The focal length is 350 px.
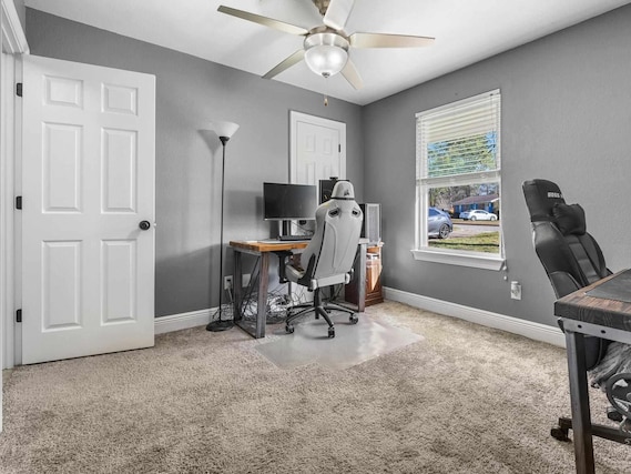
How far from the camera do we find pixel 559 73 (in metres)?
2.54

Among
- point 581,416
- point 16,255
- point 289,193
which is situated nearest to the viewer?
point 581,416

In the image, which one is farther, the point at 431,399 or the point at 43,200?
the point at 43,200

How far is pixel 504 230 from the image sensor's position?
9.68 ft

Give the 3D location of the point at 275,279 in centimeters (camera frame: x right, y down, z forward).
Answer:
(-41, 44, 363)

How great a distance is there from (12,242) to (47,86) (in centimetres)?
104

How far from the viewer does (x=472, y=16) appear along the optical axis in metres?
2.40

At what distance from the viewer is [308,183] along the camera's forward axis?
3860 mm

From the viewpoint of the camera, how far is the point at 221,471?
4.44 feet

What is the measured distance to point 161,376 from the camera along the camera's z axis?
218cm

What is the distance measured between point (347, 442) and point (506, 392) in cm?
99

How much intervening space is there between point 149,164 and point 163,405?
1683mm

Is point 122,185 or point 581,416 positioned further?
point 122,185

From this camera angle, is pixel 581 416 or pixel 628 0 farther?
pixel 628 0

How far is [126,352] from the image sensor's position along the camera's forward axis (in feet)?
8.44

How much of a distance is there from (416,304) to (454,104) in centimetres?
206

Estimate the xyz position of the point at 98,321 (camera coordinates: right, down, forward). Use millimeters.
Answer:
(-1527, 594, 2520)

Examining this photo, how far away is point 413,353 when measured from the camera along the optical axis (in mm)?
2463

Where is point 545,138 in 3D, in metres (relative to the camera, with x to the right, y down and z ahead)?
(1.79, -0.77, 2.64)

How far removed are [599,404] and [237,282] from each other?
2.75 m

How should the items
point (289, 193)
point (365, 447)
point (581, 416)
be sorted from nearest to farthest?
point (581, 416)
point (365, 447)
point (289, 193)

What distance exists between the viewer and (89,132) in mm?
2464

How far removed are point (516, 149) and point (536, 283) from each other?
3.65 ft
